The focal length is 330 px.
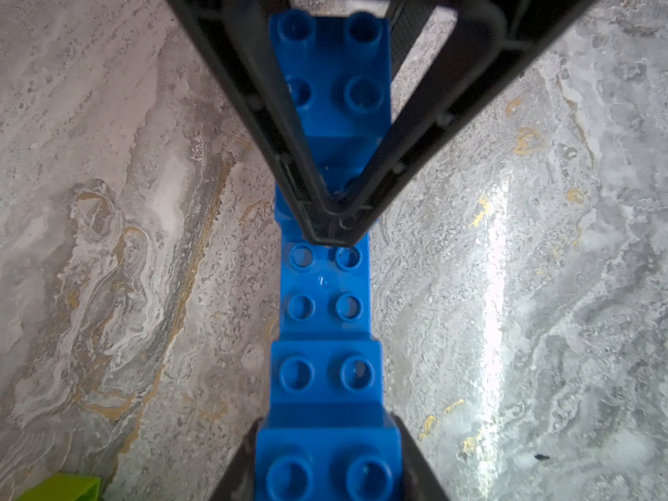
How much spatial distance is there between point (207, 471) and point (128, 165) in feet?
0.443

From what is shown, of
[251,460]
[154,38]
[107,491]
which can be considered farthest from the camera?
[154,38]

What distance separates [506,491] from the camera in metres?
0.146

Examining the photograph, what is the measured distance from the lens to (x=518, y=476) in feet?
0.482

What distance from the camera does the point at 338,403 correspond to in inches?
3.50

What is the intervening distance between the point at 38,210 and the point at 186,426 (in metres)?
0.115

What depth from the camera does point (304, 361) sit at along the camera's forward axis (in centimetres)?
9.0

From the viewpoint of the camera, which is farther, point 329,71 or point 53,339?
point 53,339

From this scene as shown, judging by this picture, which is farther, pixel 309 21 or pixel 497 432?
pixel 497 432

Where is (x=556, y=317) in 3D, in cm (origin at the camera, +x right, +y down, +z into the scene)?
(10.5, 3.0, 15.7)

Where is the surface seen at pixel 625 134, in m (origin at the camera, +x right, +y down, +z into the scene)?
(0.151, -0.056, 0.172)

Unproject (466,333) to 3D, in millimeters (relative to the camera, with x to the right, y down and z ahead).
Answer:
(61, 36, 154)

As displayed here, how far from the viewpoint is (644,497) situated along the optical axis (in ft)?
0.489

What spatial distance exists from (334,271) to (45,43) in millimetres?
185

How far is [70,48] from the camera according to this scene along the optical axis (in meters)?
0.162

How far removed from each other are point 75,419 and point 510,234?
212 millimetres

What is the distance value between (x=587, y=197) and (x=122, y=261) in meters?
0.226

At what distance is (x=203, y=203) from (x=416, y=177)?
104 mm

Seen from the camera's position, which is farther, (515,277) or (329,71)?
(515,277)

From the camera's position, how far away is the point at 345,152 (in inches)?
3.50

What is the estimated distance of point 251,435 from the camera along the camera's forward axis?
8.4 cm

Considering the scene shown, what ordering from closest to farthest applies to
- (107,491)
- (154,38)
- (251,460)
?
(251,460), (107,491), (154,38)

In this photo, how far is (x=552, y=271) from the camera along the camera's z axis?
0.525ft
